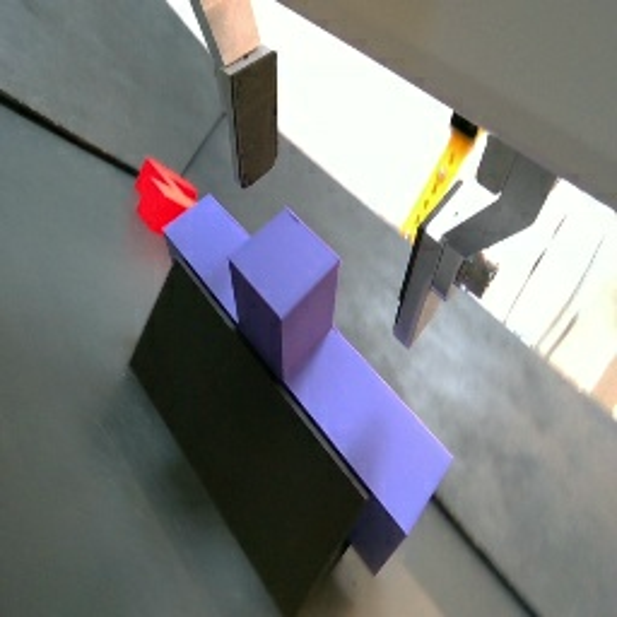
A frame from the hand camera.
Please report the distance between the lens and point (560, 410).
38.0 centimetres
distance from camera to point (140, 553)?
12.3 centimetres
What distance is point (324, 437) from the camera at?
14.9 centimetres
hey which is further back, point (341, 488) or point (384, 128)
Point (384, 128)
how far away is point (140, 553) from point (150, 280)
18.3 centimetres
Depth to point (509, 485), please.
34.2 centimetres
